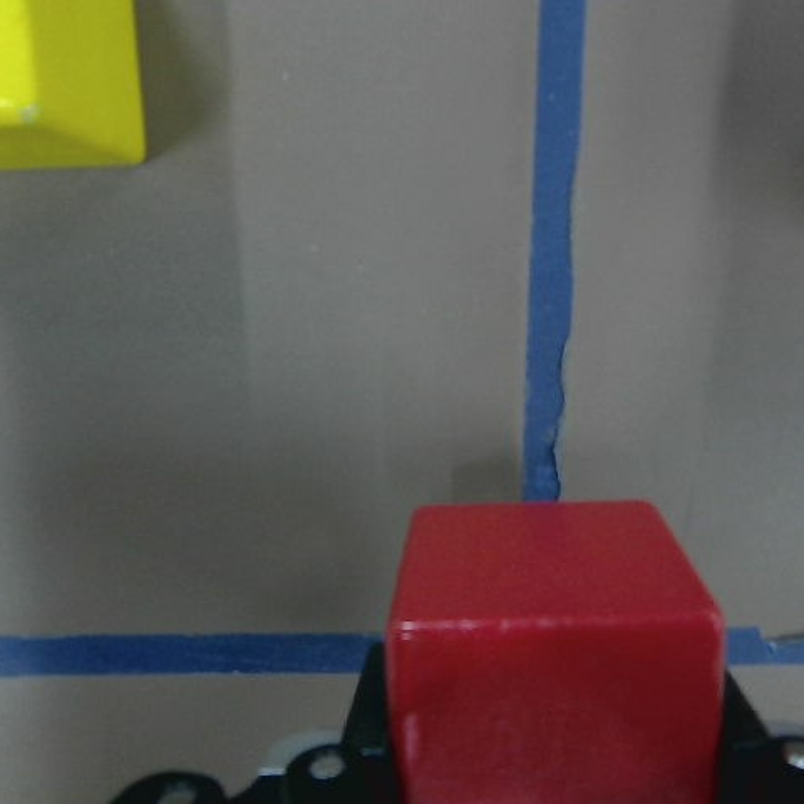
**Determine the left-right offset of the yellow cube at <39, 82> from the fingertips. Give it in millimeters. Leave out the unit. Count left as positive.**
78

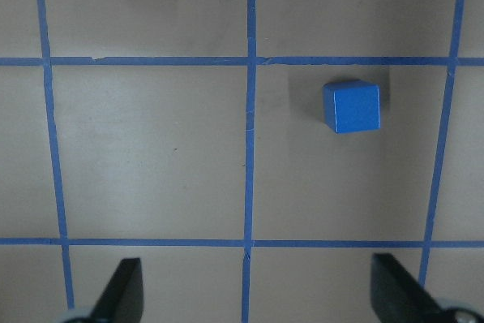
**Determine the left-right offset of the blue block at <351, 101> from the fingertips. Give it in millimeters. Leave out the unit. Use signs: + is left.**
-123

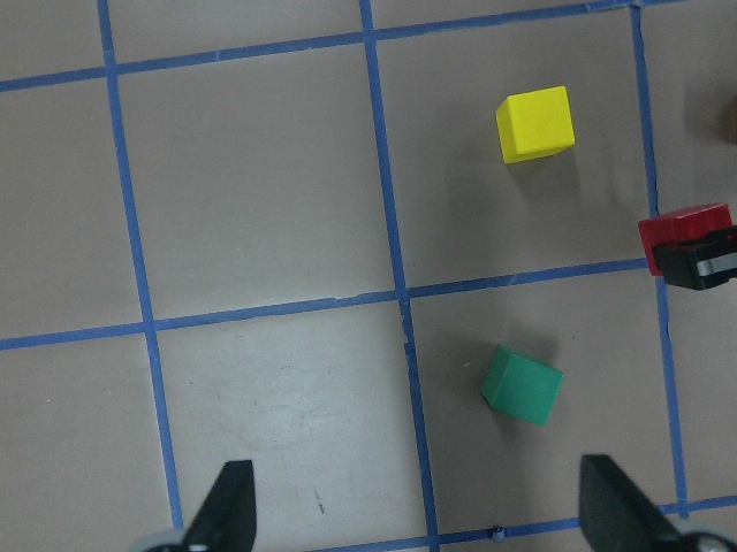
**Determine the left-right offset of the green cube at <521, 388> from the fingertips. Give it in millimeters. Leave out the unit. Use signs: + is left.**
-112

